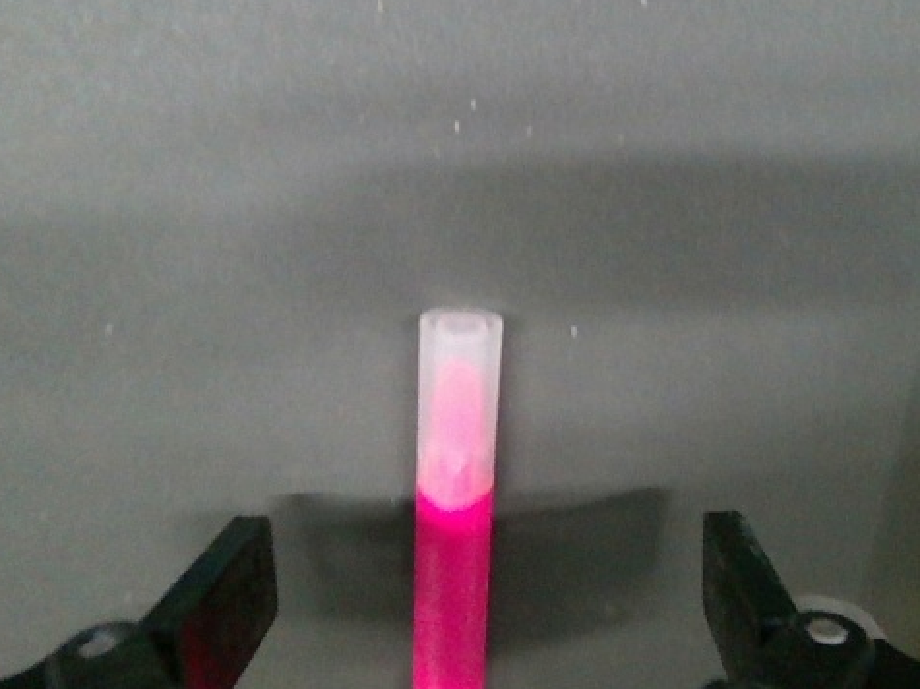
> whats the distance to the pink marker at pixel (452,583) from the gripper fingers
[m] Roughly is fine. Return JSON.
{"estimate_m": 0.01}
